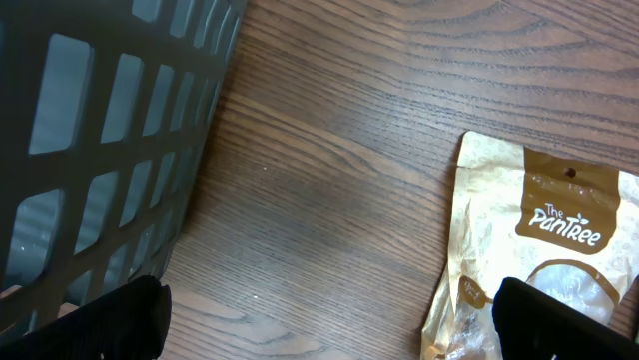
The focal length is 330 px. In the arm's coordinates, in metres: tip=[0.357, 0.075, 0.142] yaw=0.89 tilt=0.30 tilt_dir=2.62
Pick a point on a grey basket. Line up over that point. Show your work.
Grey basket: pixel (101, 218)
Where the gripper would land: (328, 193)
Error right in the picture ≈ -0.084 m
Error up in the picture ≈ 0.013 m (measured parallel to the ground, though from here the point appears below the landing spot)
Picture right, in the arm's axes = (cos(yaw), sin(yaw)) = (cos(0.89), sin(0.89)) = (0.629, 0.777)
Picture up, in the arm's axes = (-sin(yaw), cos(yaw)) = (-0.777, 0.629)
Move = error right · picture right + error up · picture up = -0.084 · (0.629, 0.777) + 0.013 · (-0.777, 0.629) = (-0.063, -0.057) m
Target = tip + move = (0.357, 0.075) + (-0.063, -0.057) = (0.294, 0.018) m
Length of the move = √((-0.063)² + (-0.057)²) = 0.085 m
Lined up before the move (within 0.02 m)? 0.085 ≥ 0.02, so no
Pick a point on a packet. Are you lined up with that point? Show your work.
Packet: pixel (544, 229)
Where the gripper would land: (328, 193)
Error right in the picture ≈ 0.154 m
Error up in the picture ≈ -0.020 m
Picture right, in the arm's axes = (cos(yaw), sin(yaw)) = (cos(0.89), sin(0.89)) = (0.629, 0.777)
Picture up, in the arm's axes = (-sin(yaw), cos(yaw)) = (-0.777, 0.629)
Move = error right · picture right + error up · picture up = 0.154 · (0.629, 0.777) + (-0.020) · (-0.777, 0.629) = (0.112, 0.107) m
Target = tip + move = (0.357, 0.075) + (0.112, 0.107) = (0.469, 0.182) m
Length of the move = √(0.112² + 0.107²) = 0.155 m
Lined up (within 0.02 m)? 0.155 ≥ 0.02, so no
